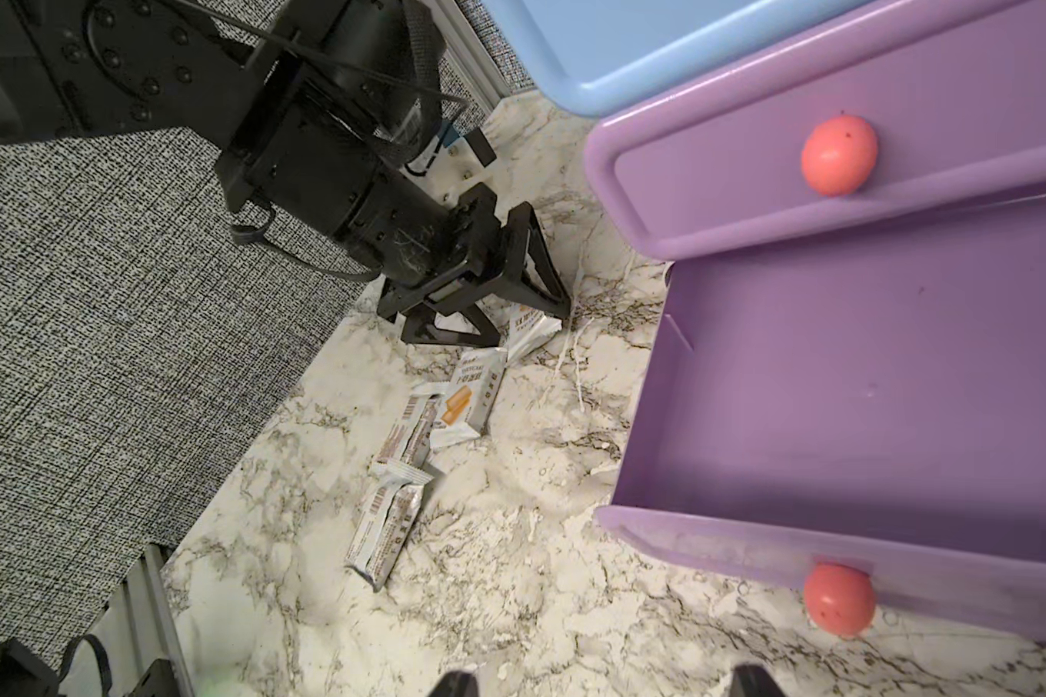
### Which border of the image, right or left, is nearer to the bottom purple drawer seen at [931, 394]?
right

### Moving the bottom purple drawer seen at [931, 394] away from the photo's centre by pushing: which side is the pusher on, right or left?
left

